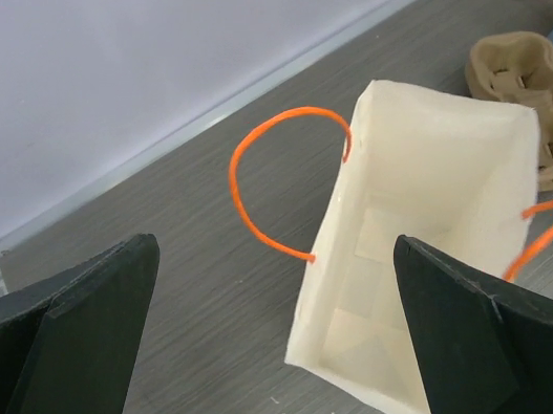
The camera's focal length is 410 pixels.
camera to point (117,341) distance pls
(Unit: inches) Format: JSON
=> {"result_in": 4.5}
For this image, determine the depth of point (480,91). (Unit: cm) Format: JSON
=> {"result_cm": 51.5}
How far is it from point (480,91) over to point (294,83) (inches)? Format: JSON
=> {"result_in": 10.4}
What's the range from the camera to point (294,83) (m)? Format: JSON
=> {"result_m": 0.631}
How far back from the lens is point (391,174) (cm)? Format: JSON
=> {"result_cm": 43.0}
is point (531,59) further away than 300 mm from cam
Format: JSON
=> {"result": true}
